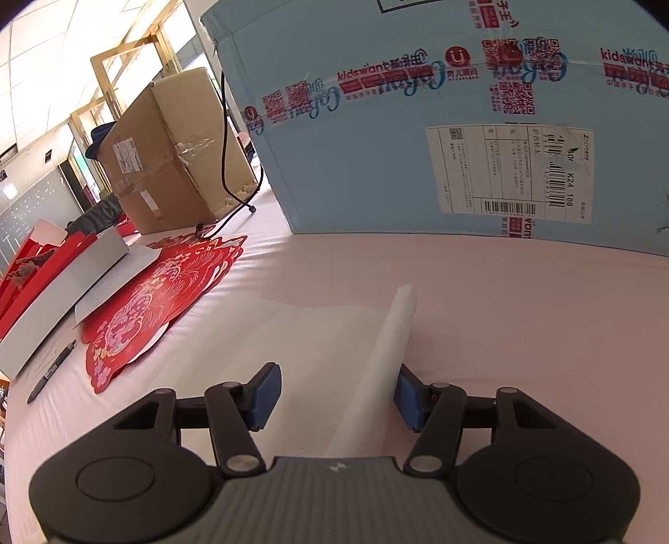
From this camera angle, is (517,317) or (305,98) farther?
(305,98)

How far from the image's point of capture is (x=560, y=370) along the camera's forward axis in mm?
131

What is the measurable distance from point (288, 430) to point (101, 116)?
5552 millimetres

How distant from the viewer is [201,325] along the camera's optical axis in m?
0.274

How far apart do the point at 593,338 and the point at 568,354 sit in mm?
22

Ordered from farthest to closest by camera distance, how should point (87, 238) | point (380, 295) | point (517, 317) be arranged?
point (87, 238)
point (380, 295)
point (517, 317)

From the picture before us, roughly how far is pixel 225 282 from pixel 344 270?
5.54 inches

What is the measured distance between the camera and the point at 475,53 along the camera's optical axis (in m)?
0.145

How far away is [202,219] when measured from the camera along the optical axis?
20.88 inches

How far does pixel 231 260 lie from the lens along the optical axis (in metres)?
0.361

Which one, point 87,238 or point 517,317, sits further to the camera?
point 87,238

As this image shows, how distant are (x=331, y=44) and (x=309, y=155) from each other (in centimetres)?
11.0

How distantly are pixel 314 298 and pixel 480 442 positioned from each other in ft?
0.559

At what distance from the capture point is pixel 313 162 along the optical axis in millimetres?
275

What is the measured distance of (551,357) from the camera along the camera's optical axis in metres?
0.138

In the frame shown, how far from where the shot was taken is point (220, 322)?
0.269 m

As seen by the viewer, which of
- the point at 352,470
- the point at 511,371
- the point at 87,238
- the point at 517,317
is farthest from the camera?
the point at 87,238

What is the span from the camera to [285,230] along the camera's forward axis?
1.231 ft

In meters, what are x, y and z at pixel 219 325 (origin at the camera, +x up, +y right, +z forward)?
(-0.026, -0.103, 0.265)

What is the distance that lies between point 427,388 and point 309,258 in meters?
0.217

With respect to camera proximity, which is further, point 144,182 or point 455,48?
point 144,182

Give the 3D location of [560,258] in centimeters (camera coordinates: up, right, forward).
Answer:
(2.8, 16.7, 18.8)

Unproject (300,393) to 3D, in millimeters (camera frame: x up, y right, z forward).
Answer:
(-58, -21, 182)
